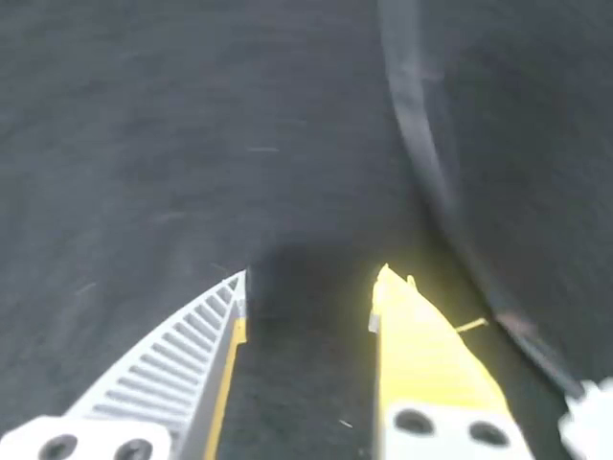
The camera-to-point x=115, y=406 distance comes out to 8.0 centimeters.
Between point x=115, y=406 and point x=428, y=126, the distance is 11.6 centimeters.
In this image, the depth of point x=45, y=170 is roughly 13.3 centimeters.
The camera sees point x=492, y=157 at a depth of 14.2 centimeters.
